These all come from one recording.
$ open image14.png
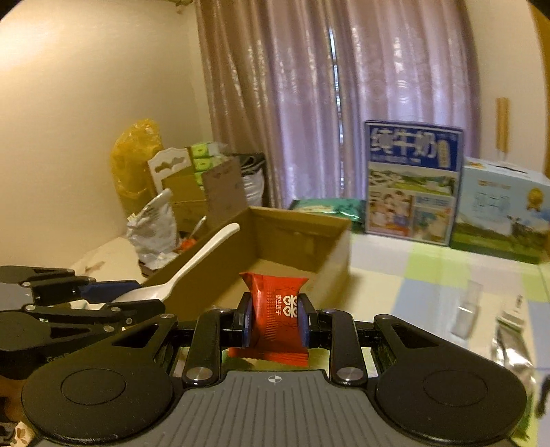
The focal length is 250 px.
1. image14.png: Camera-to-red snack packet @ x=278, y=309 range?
0.130 m.
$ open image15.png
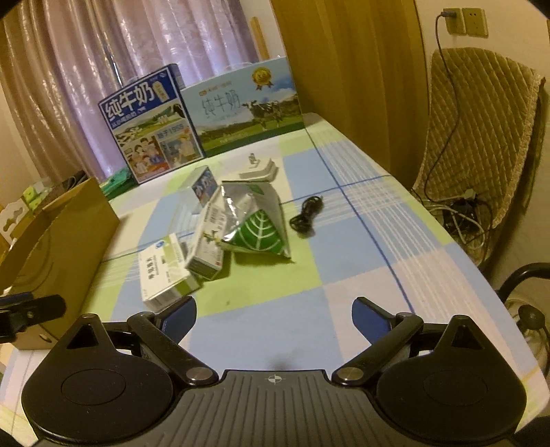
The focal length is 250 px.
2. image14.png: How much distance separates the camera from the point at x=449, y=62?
0.873 m.
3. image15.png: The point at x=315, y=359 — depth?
0.202 m.
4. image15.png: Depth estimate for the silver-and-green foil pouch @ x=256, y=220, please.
0.310 m.
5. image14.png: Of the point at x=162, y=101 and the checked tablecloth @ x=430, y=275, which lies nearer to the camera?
The checked tablecloth @ x=430, y=275.
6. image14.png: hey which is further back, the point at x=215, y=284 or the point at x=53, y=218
The point at x=53, y=218.
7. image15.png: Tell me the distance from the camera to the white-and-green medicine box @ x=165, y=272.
0.309 m.
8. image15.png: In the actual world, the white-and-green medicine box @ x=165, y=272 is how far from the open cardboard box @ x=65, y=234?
0.228 m.
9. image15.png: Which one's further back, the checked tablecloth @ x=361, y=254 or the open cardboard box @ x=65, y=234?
The open cardboard box.
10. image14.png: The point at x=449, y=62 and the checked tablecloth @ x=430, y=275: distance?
1.241 m.
